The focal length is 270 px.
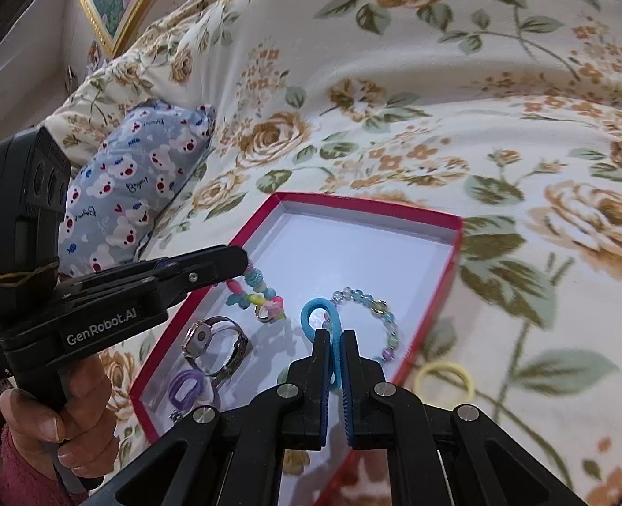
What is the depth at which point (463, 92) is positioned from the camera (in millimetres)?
317

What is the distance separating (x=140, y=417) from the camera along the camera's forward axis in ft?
0.617

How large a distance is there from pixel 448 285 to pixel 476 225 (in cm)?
6.9

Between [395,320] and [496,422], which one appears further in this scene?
[395,320]

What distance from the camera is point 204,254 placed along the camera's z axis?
14.3 cm

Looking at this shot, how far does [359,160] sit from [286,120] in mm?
213

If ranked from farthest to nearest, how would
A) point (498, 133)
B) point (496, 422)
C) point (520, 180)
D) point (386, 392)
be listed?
point (498, 133) → point (520, 180) → point (496, 422) → point (386, 392)

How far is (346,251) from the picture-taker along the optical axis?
24.3cm

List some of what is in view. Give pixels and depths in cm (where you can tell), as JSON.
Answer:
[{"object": "box", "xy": [370, 206], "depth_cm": 24.0}, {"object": "bear-print pillow", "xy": [135, 184], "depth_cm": 51.7}, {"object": "blue hair tie", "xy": [318, 303]}, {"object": "pale bead bracelet", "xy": [356, 295]}, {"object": "purple hair tie", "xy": [175, 388]}, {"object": "wristwatch", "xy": [197, 339], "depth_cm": 23.0}]

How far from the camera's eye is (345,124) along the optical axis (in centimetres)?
41.9

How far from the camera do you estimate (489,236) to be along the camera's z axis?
0.193 metres

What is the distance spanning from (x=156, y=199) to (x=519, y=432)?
729 millimetres

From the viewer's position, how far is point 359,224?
0.258m

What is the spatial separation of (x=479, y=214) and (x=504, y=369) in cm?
14.1

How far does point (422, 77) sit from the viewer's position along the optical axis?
0.333 m

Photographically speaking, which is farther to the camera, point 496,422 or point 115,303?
point 496,422

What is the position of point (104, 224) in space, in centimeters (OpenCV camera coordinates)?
(-45.4, -6.9, 46.5)

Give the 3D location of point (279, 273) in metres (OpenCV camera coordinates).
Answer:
(-0.030, 0.019, 0.262)
